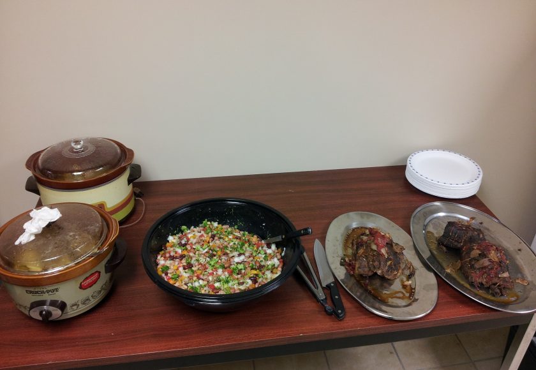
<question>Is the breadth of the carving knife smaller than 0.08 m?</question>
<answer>Yes.</answer>
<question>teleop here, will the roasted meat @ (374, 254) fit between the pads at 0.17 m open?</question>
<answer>Yes.</answer>
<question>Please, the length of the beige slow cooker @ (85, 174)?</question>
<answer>About 0.30 m.</answer>
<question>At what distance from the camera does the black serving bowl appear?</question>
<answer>About 1.57 m.</answer>
